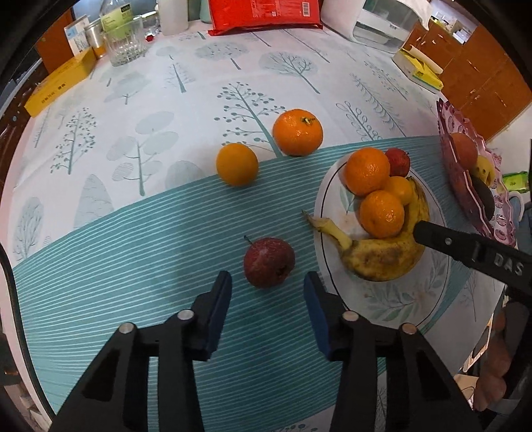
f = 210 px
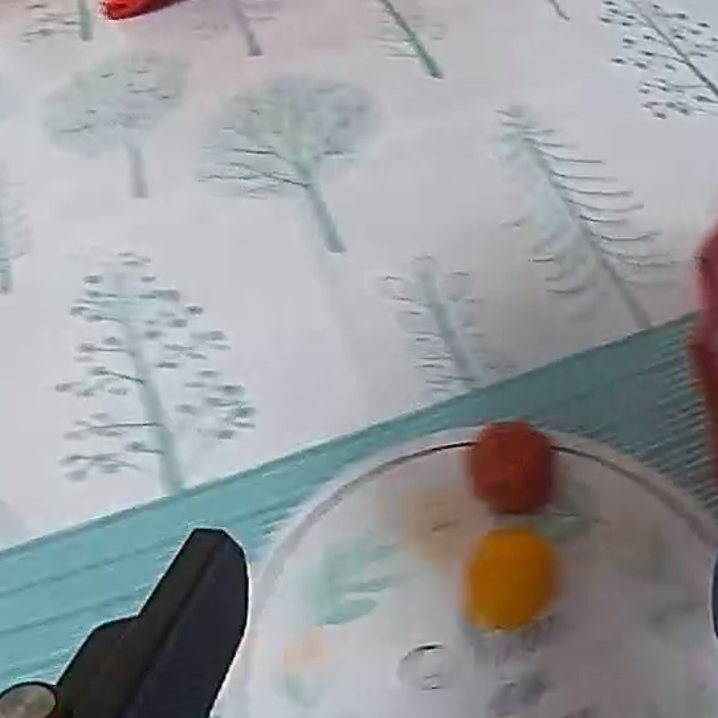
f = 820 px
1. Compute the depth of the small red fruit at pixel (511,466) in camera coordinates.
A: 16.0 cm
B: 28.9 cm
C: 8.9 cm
B
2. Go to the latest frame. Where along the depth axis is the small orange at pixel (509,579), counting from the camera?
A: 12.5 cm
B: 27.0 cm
B
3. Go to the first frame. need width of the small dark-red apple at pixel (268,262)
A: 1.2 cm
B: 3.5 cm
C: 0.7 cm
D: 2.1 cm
B
